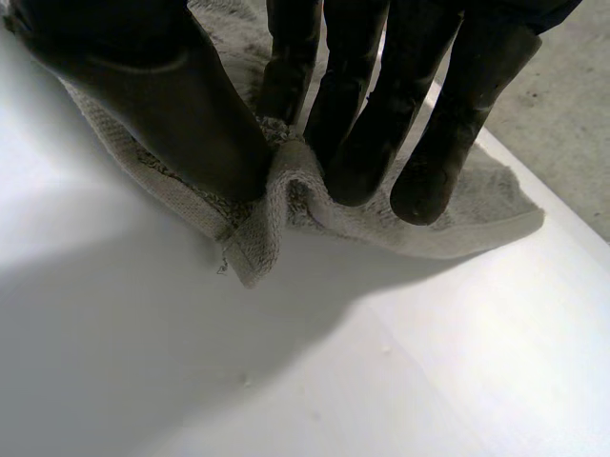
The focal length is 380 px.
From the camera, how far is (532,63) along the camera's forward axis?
54.3cm

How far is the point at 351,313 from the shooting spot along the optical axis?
145 millimetres

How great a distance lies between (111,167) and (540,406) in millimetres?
210

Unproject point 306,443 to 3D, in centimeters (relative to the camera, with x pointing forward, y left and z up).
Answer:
(10.4, -0.1, -6.1)

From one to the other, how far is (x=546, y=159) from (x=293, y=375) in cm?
59.8

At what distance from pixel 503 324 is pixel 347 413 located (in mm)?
129

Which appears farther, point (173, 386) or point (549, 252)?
point (549, 252)

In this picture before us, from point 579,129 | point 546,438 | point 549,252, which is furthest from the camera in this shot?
point 579,129

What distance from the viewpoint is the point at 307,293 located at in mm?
139

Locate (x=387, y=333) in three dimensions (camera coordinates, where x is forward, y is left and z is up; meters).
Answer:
(0.149, -0.034, -0.043)

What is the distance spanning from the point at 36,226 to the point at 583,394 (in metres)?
0.262

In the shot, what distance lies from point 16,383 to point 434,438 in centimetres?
12.5

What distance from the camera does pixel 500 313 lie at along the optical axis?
208 mm

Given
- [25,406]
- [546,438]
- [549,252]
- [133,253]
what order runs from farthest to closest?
1. [549,252]
2. [546,438]
3. [133,253]
4. [25,406]

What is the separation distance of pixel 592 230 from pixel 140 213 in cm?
62.5

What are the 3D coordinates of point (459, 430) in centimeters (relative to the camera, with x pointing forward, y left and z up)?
(13.8, -5.9, -7.6)

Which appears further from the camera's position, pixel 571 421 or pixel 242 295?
pixel 571 421

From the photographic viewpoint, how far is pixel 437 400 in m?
0.141

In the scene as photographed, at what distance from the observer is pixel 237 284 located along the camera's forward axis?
0.124 m

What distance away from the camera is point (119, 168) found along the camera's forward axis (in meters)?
0.125

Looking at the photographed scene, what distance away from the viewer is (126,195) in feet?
0.395

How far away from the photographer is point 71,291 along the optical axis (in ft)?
0.316

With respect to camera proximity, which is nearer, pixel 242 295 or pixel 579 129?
pixel 242 295
